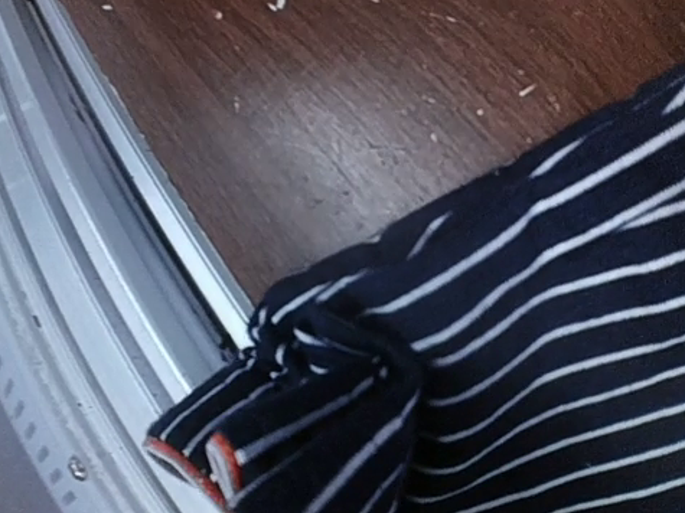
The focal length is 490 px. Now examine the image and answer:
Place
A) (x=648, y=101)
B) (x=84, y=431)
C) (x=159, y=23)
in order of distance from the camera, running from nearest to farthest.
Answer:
1. (x=648, y=101)
2. (x=159, y=23)
3. (x=84, y=431)

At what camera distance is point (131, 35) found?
0.118 m

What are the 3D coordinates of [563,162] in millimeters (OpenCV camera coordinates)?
(36, -15, 73)

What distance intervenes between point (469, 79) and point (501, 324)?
0.043 metres

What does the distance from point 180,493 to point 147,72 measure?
123 millimetres

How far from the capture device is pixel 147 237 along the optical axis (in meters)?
0.136

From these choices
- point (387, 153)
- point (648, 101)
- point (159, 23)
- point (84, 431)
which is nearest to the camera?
point (648, 101)

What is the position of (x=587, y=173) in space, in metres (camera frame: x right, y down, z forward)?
(0.039, -0.013, 0.070)

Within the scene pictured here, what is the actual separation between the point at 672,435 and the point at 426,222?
59mm

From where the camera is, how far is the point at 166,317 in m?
0.130

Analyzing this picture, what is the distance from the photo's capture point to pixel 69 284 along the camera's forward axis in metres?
0.144

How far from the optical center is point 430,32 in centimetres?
8.3

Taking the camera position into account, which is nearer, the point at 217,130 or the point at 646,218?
the point at 646,218

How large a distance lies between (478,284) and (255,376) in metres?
0.048

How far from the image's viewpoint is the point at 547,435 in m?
0.078

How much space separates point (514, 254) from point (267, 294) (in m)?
0.051

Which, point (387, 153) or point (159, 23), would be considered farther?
point (159, 23)

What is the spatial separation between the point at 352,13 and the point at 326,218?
0.042m

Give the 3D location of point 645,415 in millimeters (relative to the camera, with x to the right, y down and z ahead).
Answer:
(52, 27, 70)

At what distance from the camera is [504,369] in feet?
0.264

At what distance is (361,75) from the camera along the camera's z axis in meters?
0.090

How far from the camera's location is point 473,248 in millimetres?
79
